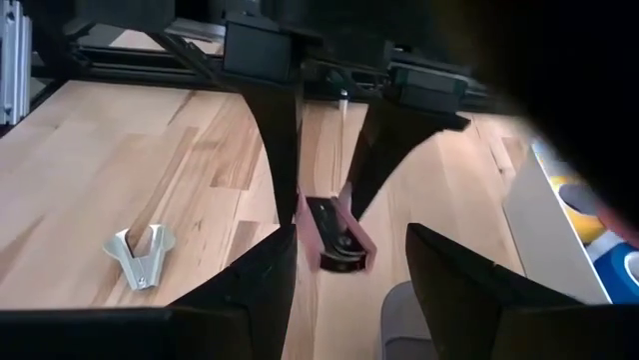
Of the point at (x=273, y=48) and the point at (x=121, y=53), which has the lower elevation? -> The point at (x=121, y=53).
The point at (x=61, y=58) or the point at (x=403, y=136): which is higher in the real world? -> The point at (x=403, y=136).
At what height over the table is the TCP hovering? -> Approx. 7.1 inches.
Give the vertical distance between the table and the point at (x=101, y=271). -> Approx. 0.0 inches.
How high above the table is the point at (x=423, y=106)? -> Approx. 8.0 inches.
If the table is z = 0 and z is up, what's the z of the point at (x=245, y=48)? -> Approx. 8.7 inches.
